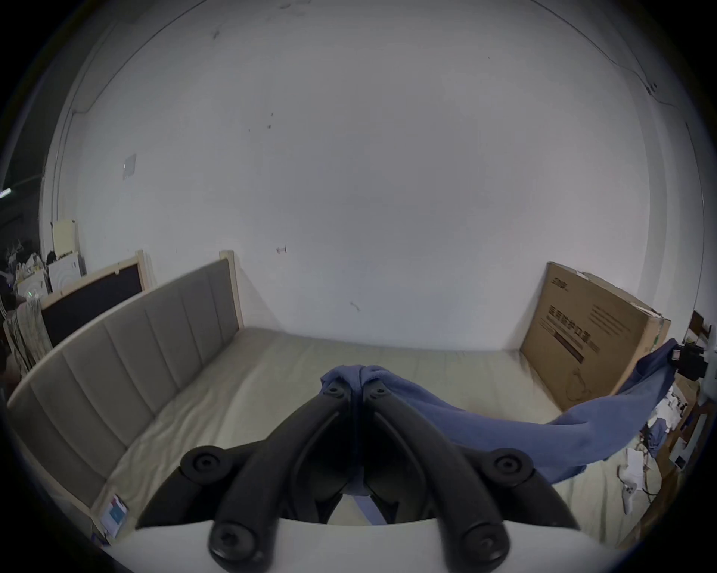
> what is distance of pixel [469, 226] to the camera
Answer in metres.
0.764m
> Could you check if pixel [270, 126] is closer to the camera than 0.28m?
no
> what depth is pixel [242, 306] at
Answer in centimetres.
98.7cm
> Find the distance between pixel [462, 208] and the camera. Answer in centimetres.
74.3cm
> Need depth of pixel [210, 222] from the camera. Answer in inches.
33.2in
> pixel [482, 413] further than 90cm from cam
no
